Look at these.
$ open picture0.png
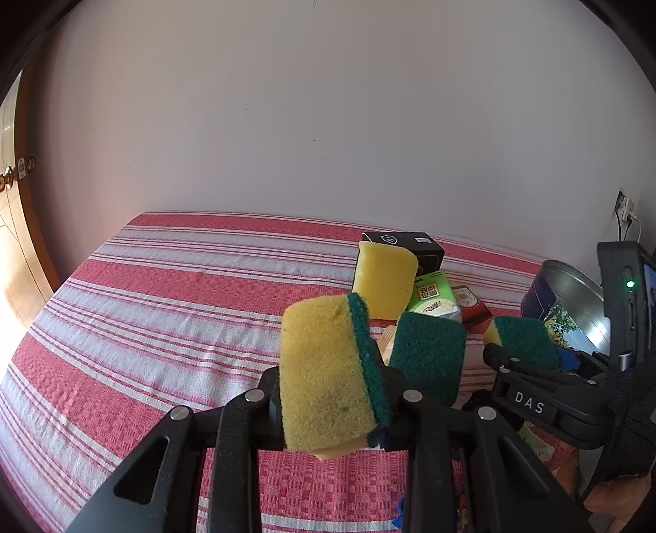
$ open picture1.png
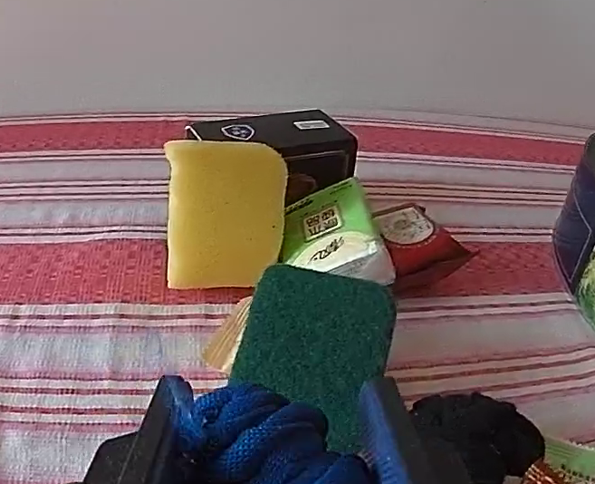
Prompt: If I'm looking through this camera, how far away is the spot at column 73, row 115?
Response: Roughly 44.8cm.

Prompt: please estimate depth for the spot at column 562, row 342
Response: Roughly 28.5cm.

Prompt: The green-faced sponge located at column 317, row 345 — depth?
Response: Roughly 20.2cm.

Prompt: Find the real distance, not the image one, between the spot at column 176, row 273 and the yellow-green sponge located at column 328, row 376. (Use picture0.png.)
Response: Roughly 31.6cm.

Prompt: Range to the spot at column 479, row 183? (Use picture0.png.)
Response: Roughly 41.1cm.

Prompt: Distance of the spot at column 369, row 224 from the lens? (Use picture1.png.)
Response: Roughly 27.5cm.

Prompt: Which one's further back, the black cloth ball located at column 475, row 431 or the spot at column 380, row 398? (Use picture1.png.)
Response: The black cloth ball located at column 475, row 431.

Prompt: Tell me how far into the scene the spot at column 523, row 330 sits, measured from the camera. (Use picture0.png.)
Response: Roughly 17.1cm.

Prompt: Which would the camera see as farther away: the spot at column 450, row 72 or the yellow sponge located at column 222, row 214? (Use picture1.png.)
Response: The spot at column 450, row 72.

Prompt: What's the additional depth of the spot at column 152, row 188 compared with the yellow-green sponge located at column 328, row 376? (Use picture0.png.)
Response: Roughly 38.5cm.

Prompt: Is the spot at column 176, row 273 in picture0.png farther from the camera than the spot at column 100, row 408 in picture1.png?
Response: Yes.

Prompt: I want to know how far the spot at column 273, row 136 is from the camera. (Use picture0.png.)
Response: Roughly 39.7cm.

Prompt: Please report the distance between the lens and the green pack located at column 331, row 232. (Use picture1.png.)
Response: Roughly 28.2cm.

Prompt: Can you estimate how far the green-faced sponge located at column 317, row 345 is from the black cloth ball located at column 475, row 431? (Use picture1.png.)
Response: Roughly 6.5cm.

